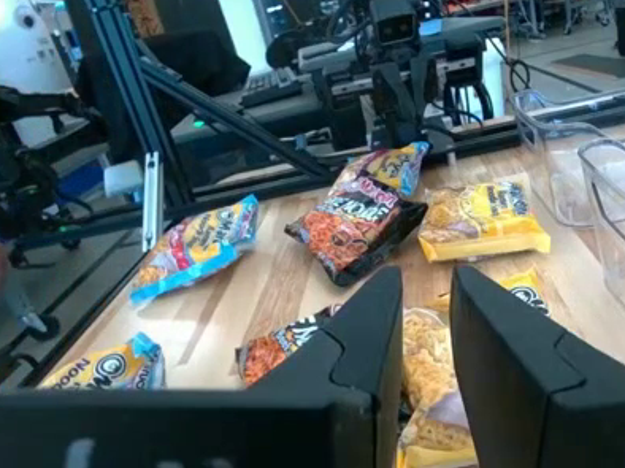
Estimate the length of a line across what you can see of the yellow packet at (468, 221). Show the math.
Real span ~ 10.3 cm
Edges: (422, 225), (533, 216)
Span in pixels = sqrt((533 - 422)**2 + (225 - 216)**2) = 111 px
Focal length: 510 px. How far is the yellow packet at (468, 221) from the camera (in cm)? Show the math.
Distance from the camera = focal length * real span / span in pixels = 510 * 10.3 / 111 = 47.3 cm
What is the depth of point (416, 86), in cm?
59.3
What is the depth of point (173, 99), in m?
0.756
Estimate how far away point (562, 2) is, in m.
4.596
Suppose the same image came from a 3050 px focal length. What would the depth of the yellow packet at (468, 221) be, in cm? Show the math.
Distance from the camera = focal length * real span / span in pixels = 3050 * 10.3 / 111 = 283.0 cm
